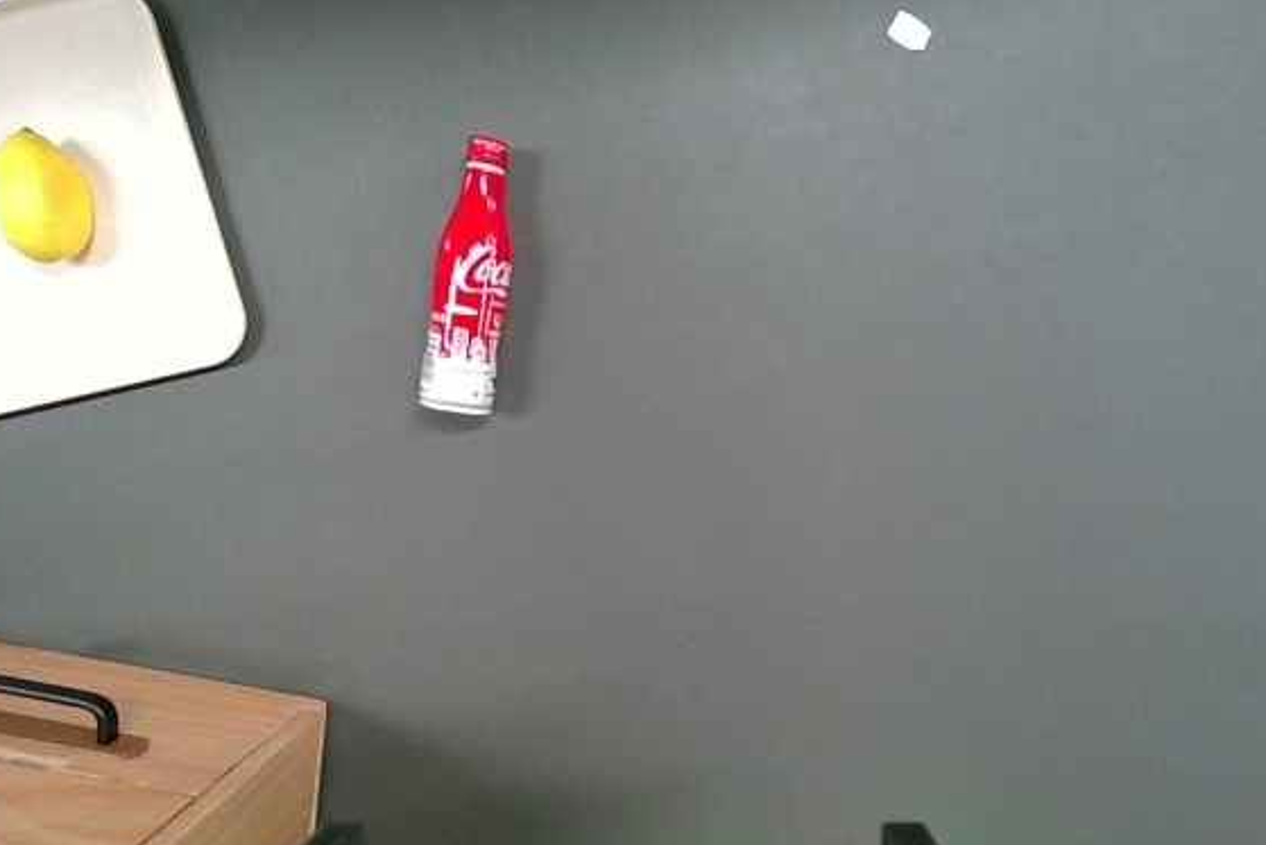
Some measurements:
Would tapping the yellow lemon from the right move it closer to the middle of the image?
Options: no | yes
no

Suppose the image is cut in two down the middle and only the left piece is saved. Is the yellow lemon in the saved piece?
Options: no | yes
yes

